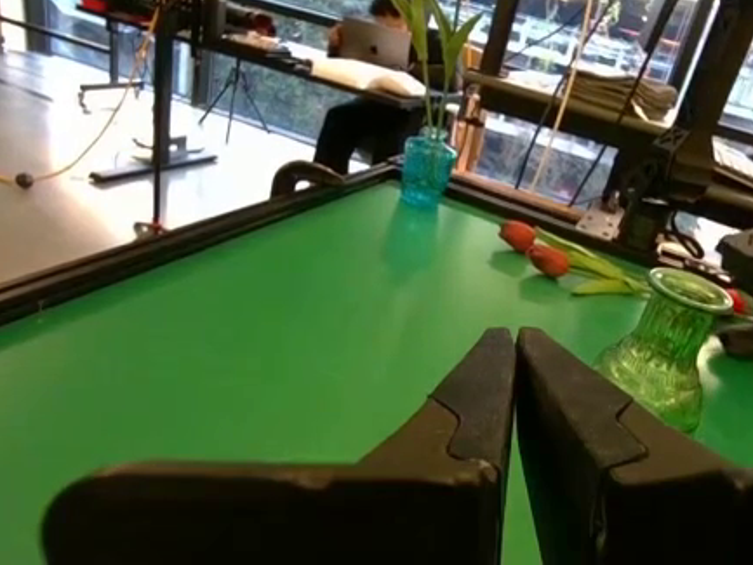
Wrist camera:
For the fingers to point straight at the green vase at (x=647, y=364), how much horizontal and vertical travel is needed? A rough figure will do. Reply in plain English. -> 10cm to the right and 12cm down, roughly.
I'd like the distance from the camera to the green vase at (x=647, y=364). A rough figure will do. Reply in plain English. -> The camera is 34cm from the green vase at (x=647, y=364).
